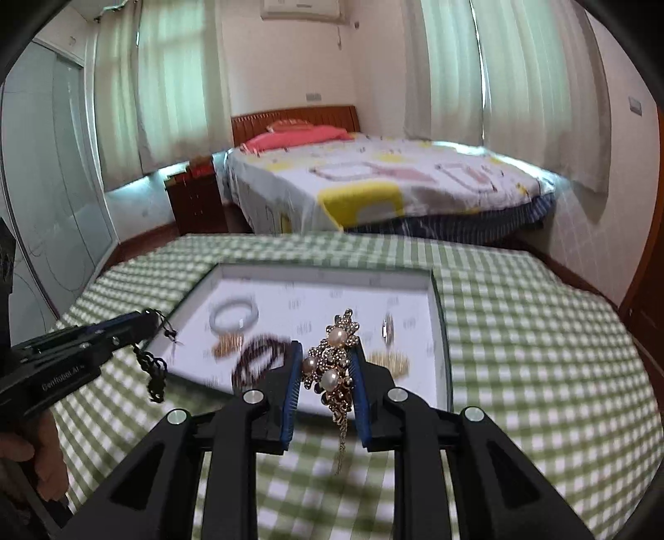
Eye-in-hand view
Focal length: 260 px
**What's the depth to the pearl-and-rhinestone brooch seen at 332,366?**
11.2 cm

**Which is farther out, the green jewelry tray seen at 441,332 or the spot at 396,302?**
the spot at 396,302

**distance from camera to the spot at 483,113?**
114.6 cm

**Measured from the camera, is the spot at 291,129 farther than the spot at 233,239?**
yes

